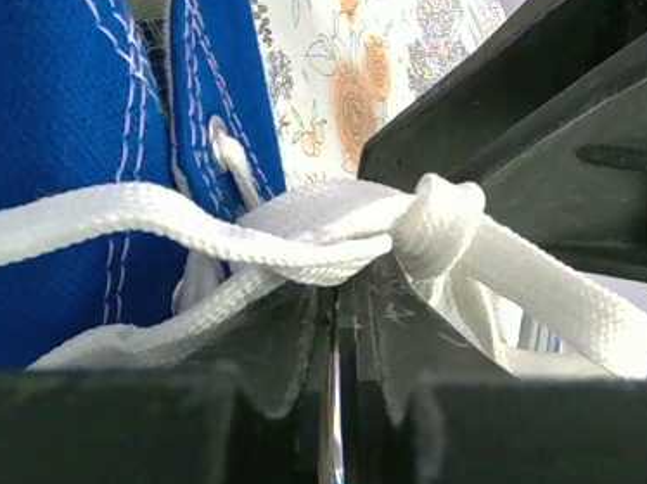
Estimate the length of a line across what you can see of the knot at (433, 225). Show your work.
Actual span ≈ 1.2 cm
Edge pixels: (406, 210), (469, 246)
Apparent span = √((469 - 406)² + (246 - 210)²) = 73 px
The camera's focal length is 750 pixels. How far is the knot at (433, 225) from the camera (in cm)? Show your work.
Depth = focal length · actual span / apparent span = 750 · 1.2 / 73 = 12.3 cm
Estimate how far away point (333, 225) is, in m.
0.104
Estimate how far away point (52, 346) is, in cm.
9.5
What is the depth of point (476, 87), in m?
0.168
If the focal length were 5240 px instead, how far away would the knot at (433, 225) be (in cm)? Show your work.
Depth = focal length · actual span / apparent span = 5240 · 1.2 / 73 = 86.1 cm
